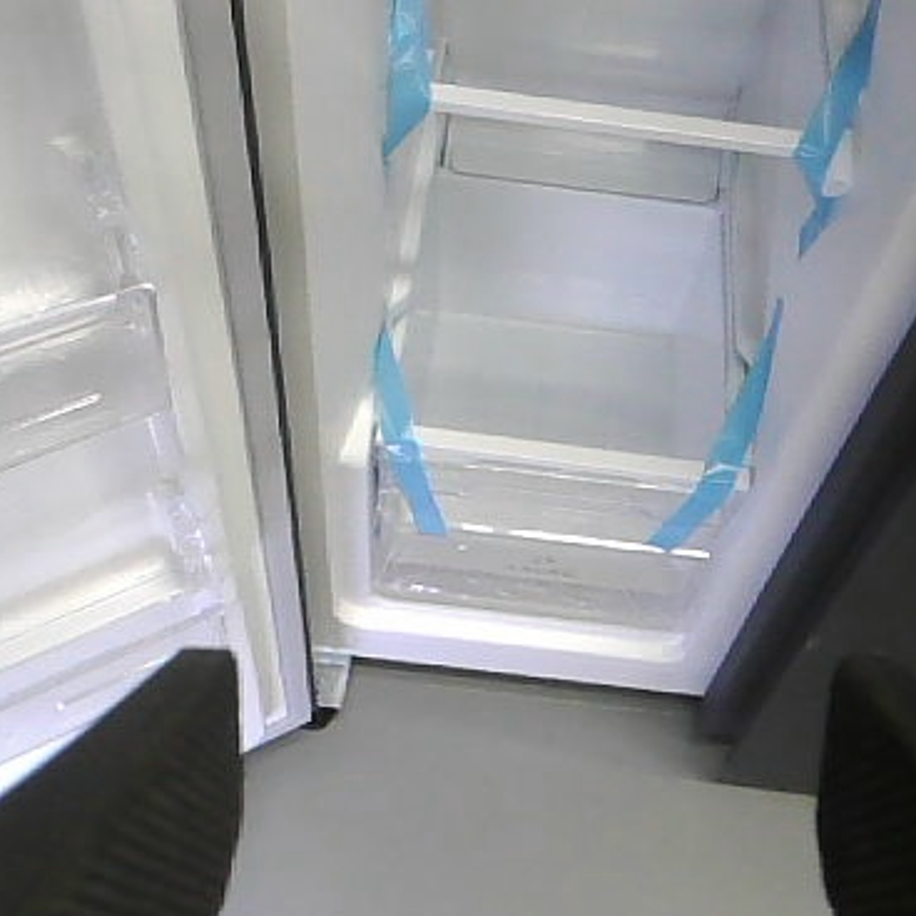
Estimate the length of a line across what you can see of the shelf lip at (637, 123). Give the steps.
Physical size ≈ 23.4 cm
Endpoints: (435, 97), (795, 145)
Apparent size = sqrt((795 - 435)^2 + (145 - 97)^2) = 363 px
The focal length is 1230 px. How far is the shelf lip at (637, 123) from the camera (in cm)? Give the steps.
Distance from the camera = focal length * physical size / apparent size = 1230 * 23.4 / 363 = 79.3 cm
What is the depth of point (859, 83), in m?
0.795
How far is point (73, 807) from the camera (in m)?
0.085
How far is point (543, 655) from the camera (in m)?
1.173
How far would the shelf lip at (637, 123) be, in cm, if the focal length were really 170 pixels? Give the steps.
Distance from the camera = focal length * physical size / apparent size = 170 * 23.4 / 363 = 11.0 cm
